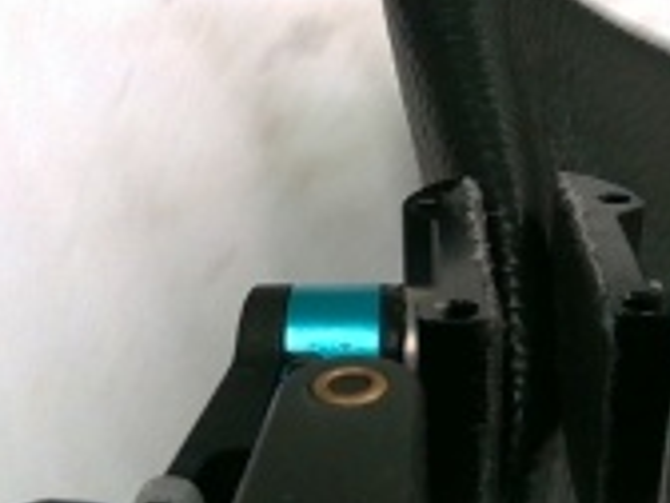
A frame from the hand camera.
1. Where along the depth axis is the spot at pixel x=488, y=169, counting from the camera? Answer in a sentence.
The spot at pixel x=488, y=169 appears at a camera distance of 0.115 meters.
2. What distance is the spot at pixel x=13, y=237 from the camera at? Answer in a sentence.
Measured from the camera, the spot at pixel x=13, y=237 is 0.156 meters away.
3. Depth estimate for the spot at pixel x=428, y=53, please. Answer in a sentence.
The distance from the camera to the spot at pixel x=428, y=53 is 0.130 meters.
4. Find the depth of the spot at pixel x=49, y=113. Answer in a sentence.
The depth at the spot at pixel x=49, y=113 is 0.171 meters.
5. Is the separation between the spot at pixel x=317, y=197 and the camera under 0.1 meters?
No.
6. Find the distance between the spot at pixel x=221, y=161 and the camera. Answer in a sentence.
The distance between the lens and the spot at pixel x=221, y=161 is 0.170 meters.
